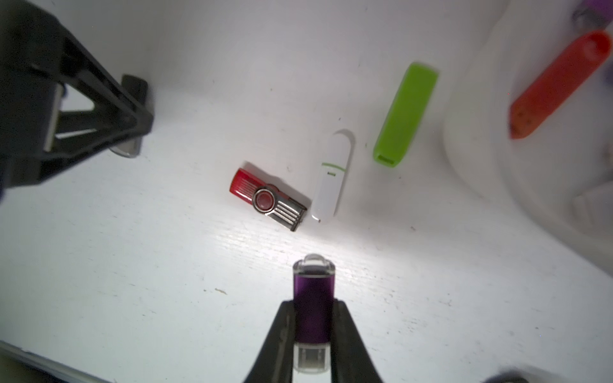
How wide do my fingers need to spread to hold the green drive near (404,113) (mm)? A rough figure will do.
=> 20mm
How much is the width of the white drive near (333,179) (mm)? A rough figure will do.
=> 17mm
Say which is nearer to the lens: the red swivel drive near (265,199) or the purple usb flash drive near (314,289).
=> the purple usb flash drive
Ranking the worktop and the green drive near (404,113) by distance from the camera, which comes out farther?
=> the worktop
